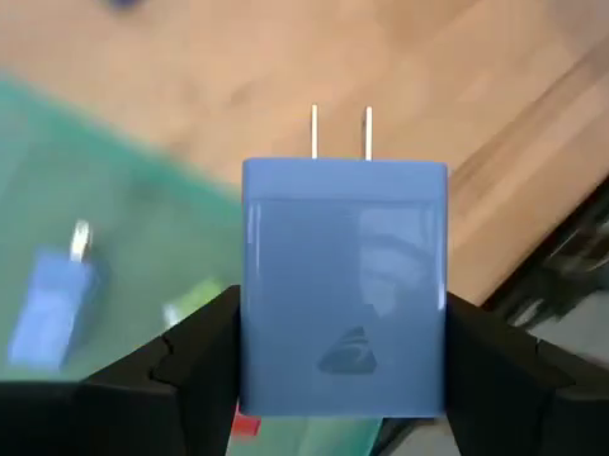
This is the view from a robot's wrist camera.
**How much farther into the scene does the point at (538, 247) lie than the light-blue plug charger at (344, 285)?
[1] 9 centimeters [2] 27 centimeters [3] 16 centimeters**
2

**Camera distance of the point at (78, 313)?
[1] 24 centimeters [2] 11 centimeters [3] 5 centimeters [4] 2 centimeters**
1

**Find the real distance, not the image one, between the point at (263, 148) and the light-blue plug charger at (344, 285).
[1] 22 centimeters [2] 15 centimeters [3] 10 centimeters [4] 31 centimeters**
1

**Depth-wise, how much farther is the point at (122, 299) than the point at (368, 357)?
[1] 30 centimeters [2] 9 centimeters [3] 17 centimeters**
3

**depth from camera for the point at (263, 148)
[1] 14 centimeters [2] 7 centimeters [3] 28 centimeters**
3

